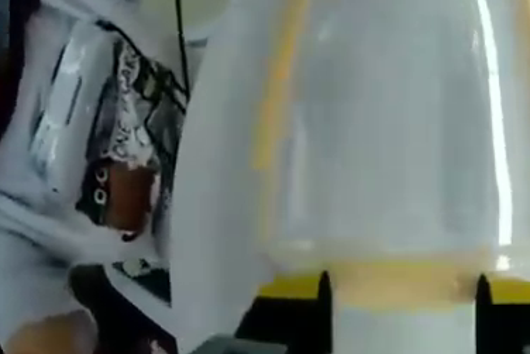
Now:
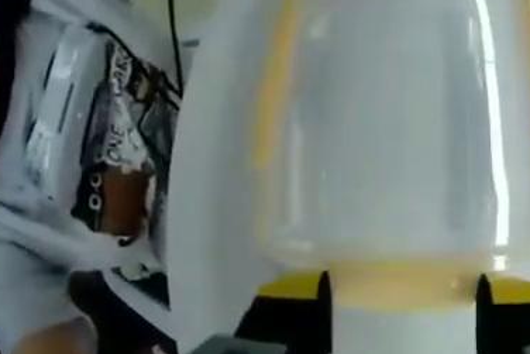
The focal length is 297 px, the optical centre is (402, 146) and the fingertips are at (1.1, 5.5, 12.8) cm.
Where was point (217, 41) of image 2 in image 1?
[224, 43]
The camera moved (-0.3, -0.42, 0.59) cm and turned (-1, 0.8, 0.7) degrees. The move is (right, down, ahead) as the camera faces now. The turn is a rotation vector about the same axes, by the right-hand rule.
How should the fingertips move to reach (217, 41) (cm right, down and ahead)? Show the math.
Same point in image 1: (224, 43)
Lens distortion: too large to triangulate
Estimated depth: about 23.0 cm
Right of the camera: about -17.6 cm
Down from the camera: about -10.0 cm
From the fingertips = (right, down, depth) - fingertips = (-17.6, -10.0, 23.0) - (1.1, 5.5, 12.8) = (-18.7, -15.5, 10.2) cm
Between the fingers? no
